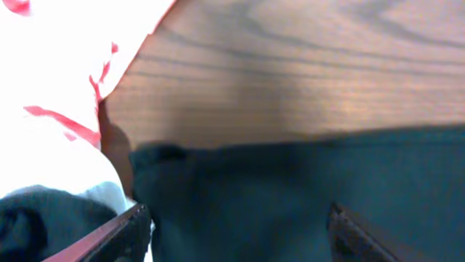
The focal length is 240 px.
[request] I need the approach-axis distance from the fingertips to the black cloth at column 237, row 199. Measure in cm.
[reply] 5.6 centimetres or so.
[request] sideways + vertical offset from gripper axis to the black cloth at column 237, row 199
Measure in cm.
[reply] You'd move 0.3 centimetres right and 4.3 centimetres down.
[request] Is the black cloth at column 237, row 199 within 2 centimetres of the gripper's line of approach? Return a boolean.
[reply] False
